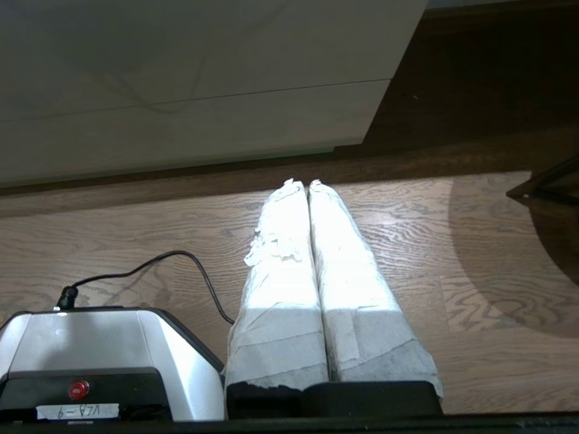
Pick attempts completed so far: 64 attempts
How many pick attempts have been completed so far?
64 attempts

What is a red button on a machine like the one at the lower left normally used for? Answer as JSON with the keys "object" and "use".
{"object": "red button", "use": "usually pressed to stop a machine or switch it on or off"}

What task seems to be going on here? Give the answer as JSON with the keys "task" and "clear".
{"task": "no specific task is evident; two white-wrapped gripper fingers point over a wooden floor with nothing held between them", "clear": false}

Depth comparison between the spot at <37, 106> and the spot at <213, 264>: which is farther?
the spot at <213, 264>

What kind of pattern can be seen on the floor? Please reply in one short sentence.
The floor has a brown wood-grain pattern.

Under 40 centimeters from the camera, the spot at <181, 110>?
no

